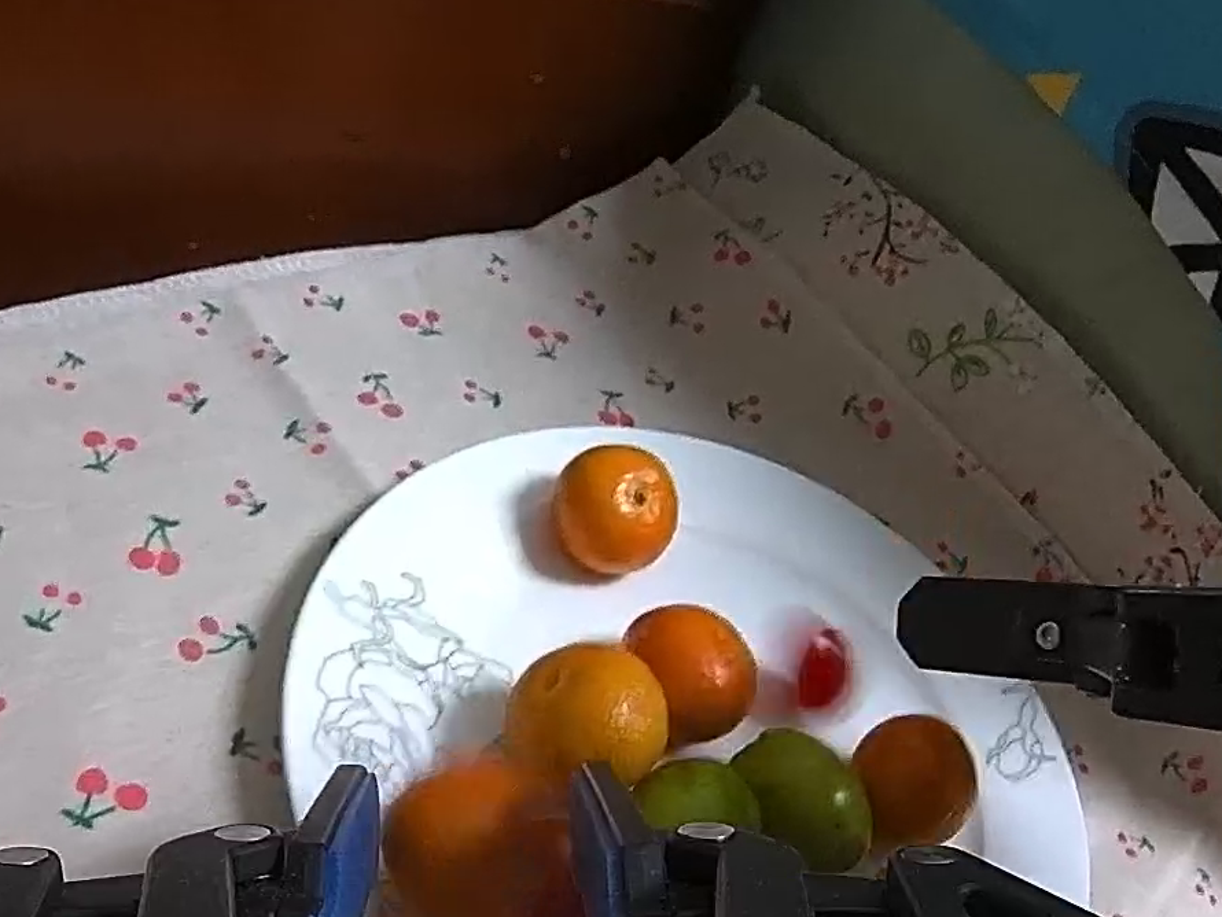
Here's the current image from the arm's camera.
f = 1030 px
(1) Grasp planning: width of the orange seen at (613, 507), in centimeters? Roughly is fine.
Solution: approx. 3 centimeters
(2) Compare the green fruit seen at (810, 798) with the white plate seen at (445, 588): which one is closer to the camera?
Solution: the green fruit
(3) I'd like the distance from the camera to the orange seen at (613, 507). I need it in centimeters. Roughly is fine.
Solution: approx. 25 centimeters
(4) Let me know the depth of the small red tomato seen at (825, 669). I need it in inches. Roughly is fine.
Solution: approx. 10 inches
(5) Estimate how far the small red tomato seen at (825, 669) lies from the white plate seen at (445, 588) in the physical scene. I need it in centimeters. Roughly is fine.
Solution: approx. 10 centimeters
